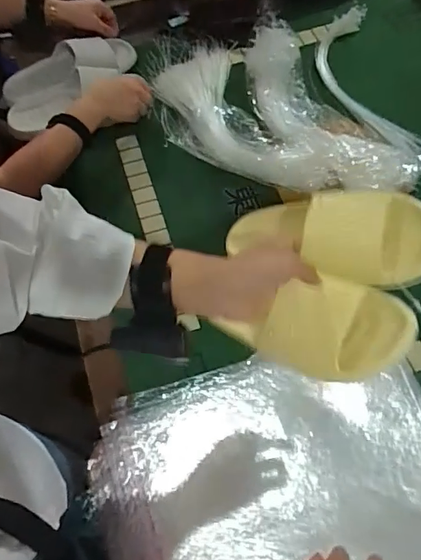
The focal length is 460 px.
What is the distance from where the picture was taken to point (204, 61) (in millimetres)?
869

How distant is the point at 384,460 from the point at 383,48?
76.0cm

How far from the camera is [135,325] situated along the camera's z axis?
15.78 inches

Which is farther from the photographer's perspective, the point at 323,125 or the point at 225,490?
the point at 323,125

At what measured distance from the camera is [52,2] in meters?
0.783

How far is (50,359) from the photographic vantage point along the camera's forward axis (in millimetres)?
1087

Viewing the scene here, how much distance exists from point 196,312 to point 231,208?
41.2 cm

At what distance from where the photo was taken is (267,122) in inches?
32.76

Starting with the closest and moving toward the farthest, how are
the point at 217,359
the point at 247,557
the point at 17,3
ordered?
the point at 247,557, the point at 217,359, the point at 17,3

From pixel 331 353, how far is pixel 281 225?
0.181 metres

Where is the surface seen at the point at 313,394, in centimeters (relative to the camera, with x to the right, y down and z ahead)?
(13.0, 14.8, 62.4)

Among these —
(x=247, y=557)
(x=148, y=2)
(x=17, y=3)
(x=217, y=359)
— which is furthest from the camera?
(x=148, y=2)

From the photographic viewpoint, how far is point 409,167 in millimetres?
732

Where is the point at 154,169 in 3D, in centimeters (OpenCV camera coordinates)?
(-10.4, -20.2, 82.2)

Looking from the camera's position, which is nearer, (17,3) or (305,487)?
(305,487)

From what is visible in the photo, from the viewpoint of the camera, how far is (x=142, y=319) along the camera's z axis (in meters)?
0.400

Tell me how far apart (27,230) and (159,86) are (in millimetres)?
581

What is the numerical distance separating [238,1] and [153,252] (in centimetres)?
78.7

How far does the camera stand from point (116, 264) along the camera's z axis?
0.382m

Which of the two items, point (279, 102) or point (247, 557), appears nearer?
point (247, 557)

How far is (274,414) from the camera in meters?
0.615

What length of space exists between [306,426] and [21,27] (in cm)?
84.3

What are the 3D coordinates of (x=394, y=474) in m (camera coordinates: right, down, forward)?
(0.225, 0.242, 0.616)
